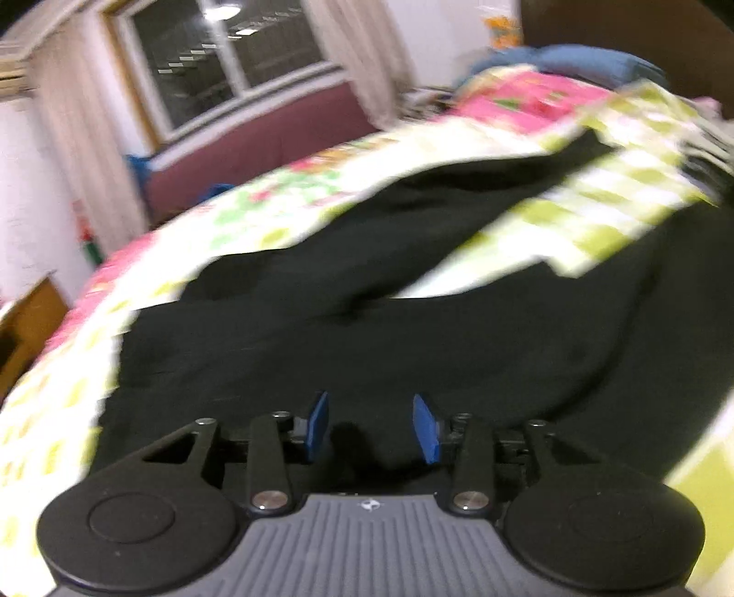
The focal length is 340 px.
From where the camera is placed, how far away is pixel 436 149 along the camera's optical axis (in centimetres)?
70.0

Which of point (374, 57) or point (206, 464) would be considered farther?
point (374, 57)

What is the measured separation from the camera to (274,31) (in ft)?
5.222

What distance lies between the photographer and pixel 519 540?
0.147 ft

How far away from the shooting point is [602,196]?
346mm

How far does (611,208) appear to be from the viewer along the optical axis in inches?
12.56

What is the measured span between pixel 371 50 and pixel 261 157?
0.913m

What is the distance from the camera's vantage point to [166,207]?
5.914 ft

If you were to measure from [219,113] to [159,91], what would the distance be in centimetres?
58.7

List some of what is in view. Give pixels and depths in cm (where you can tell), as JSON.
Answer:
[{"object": "window", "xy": [220, 60]}, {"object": "pink patterned pillow", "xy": [528, 92], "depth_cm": 65.7}]

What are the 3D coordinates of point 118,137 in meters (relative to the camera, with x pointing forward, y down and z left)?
(1.589, -1.218, 1.706)

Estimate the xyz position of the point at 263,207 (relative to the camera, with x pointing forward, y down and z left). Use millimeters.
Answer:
(735, -254, 249)

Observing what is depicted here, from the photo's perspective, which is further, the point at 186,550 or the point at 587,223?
the point at 587,223

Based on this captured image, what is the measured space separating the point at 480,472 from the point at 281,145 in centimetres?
208.5

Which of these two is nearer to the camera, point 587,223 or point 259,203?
point 587,223

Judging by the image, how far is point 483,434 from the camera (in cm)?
8.8

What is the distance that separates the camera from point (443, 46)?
1.619m

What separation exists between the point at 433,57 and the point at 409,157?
1643 mm
